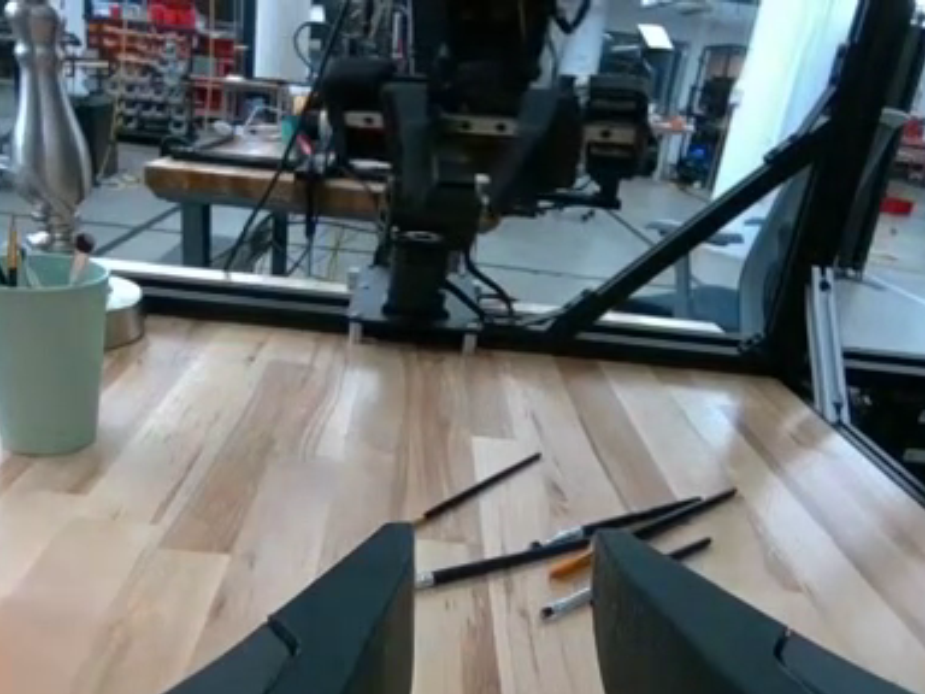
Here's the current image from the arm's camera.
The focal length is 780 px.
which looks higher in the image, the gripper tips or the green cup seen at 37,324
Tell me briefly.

In the image, the green cup seen at 37,324 appears higher than the gripper tips.

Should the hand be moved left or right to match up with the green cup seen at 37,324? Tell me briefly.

Should be left.

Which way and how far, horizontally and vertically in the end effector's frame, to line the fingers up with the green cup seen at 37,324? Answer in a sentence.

It's 237 mm to the left and 30 mm down.

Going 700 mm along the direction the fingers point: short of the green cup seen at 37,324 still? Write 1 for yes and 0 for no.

0

